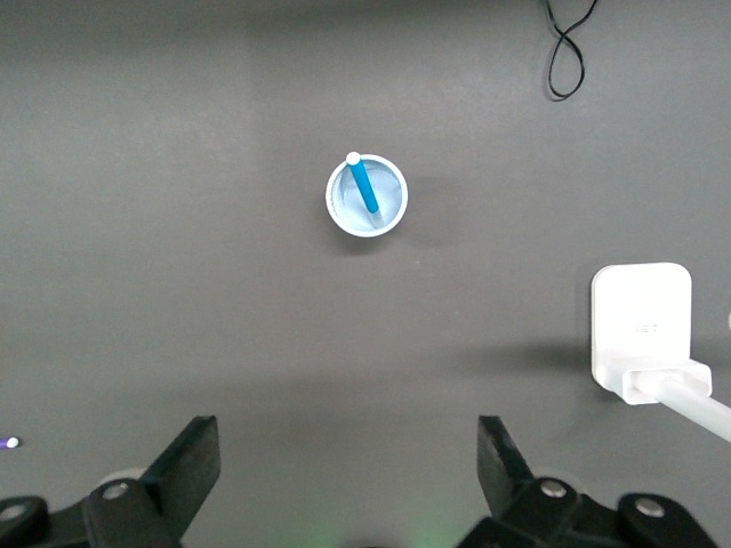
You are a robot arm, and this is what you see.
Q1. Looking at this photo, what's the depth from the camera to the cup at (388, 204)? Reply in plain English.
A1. The camera is 57.7 cm from the cup at (388, 204).

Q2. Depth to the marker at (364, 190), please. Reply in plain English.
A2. About 51.0 cm.

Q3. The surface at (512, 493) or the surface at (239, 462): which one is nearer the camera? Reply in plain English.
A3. It's the surface at (512, 493).

